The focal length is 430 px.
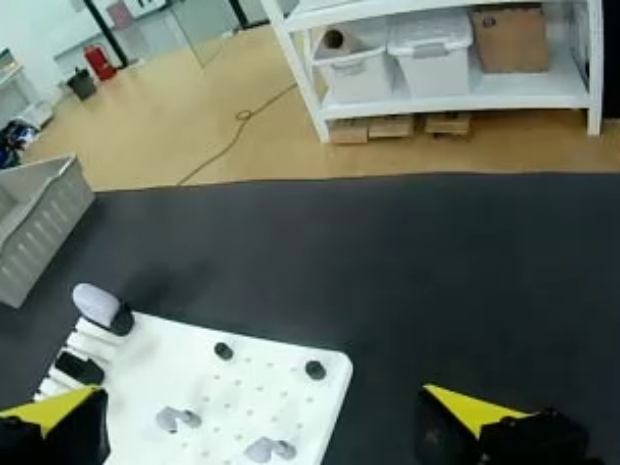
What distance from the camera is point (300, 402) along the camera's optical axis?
11.01 inches

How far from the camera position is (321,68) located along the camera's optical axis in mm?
1594

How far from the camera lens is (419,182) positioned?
39.9 centimetres

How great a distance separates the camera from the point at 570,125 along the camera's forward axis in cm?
145.5

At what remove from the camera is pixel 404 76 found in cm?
162.5

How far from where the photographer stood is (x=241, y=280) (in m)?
0.387

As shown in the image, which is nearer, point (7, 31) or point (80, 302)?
point (80, 302)

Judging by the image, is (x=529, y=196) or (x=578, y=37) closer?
(x=529, y=196)

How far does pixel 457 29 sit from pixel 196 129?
159.1 centimetres

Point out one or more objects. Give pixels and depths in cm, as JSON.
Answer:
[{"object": "box", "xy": [19, 227], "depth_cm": 47.7}]

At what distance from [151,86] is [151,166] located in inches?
54.92

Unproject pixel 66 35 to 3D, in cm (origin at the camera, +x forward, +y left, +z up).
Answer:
(392.3, 268.7, 225.3)

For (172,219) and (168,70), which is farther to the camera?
(168,70)

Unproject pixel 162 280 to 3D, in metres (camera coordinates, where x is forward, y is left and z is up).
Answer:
(0.425, 0.152, -0.049)

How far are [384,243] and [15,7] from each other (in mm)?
5275

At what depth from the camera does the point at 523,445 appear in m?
0.065

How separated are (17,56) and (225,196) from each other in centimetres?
486.0

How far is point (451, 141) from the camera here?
5.291 ft
